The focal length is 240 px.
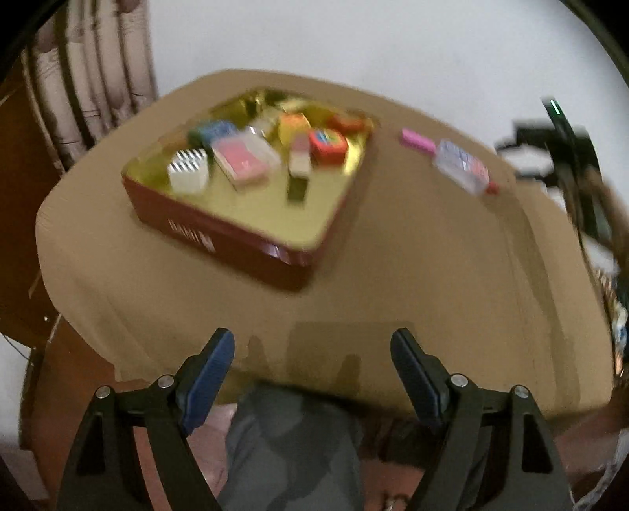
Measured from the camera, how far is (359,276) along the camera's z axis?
0.613ft

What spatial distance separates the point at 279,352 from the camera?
0.150 m

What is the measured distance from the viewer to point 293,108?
275 mm

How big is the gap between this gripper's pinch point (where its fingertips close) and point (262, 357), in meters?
0.043

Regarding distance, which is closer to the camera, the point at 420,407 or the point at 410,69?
the point at 420,407

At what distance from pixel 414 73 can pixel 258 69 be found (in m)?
0.374

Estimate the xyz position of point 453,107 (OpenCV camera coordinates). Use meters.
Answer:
(0.325, -0.360, 0.393)

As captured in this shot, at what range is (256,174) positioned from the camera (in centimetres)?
21.1

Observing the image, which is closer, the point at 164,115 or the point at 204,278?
the point at 204,278

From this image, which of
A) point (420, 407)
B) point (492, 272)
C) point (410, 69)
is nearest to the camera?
point (420, 407)

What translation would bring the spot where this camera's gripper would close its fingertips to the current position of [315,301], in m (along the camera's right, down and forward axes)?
(0.003, -0.009, 0.040)

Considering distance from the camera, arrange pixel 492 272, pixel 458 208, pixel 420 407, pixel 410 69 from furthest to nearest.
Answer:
pixel 410 69, pixel 458 208, pixel 492 272, pixel 420 407

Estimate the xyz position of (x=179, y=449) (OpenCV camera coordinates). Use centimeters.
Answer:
(-3.5, 4.8, 4.2)

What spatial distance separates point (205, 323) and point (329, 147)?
0.689 ft

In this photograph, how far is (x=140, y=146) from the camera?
0.243 metres

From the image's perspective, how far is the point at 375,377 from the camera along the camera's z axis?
149mm

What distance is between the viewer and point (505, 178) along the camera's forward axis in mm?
356

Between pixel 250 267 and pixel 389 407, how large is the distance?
0.138 m

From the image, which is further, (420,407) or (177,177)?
(177,177)

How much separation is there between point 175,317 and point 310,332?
0.096m

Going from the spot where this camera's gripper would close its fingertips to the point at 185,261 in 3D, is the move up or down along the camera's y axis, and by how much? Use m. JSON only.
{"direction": "up", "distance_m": 0.038}

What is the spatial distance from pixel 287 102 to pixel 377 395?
1.122 feet

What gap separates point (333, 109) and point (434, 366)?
0.303 metres

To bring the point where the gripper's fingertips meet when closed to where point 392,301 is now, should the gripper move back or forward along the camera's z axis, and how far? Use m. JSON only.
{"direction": "forward", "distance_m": 0.049}

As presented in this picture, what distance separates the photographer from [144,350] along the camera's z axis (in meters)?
0.134

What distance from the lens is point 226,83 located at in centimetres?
37.6

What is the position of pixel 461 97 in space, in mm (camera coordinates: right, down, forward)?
(335, -375, 364)
